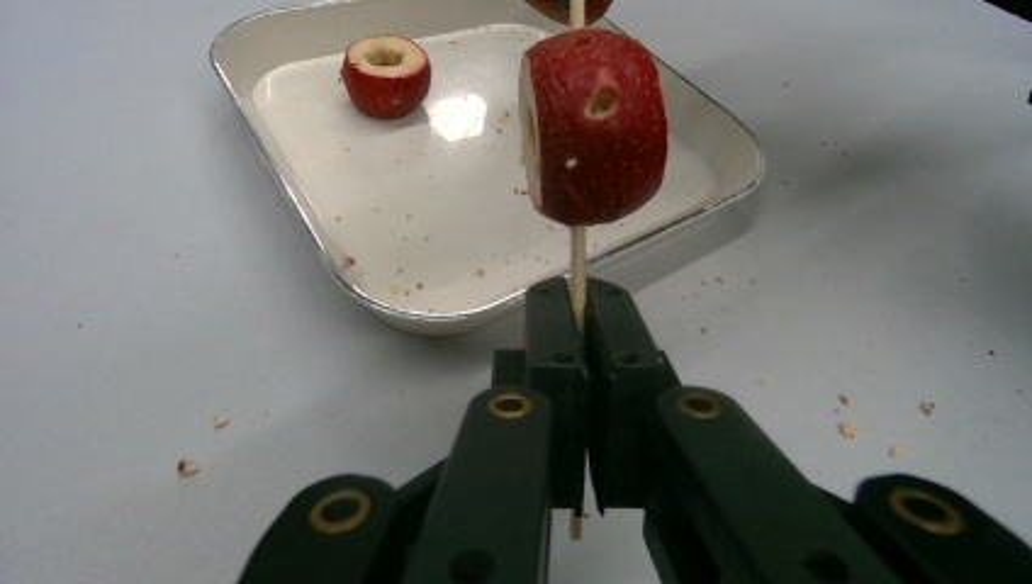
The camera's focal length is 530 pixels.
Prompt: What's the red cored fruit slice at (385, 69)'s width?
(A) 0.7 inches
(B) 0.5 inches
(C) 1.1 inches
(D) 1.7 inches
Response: (C)

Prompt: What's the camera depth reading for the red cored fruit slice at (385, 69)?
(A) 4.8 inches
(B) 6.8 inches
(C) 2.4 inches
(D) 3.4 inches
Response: (B)

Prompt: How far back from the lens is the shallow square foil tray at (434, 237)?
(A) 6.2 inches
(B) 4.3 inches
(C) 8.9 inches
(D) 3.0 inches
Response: (A)

